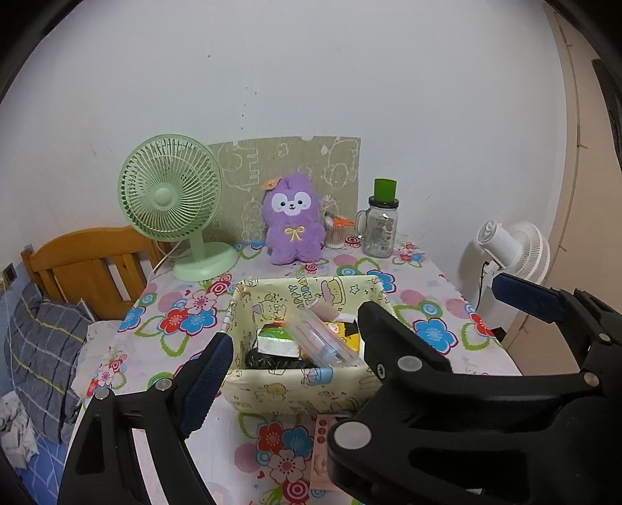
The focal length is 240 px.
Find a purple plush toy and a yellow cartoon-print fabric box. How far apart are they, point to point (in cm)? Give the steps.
Purple plush toy: at (290, 207), depth ≈ 52.6 cm
Yellow cartoon-print fabric box: at (257, 302), depth ≈ 33.2 cm
Gap in the image plane ≈ 19.0 cm
Depth gap = 52.6 − 33.2 = 19.4 cm
Straight-line distance = √(gap in the image plane² + depth gap²) = √(19.0² + 19.4²) = 27.2 cm
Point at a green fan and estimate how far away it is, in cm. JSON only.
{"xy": [171, 179], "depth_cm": 33.7}
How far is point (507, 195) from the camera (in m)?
0.66
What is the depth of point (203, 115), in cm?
45.9
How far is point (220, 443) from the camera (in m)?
0.21
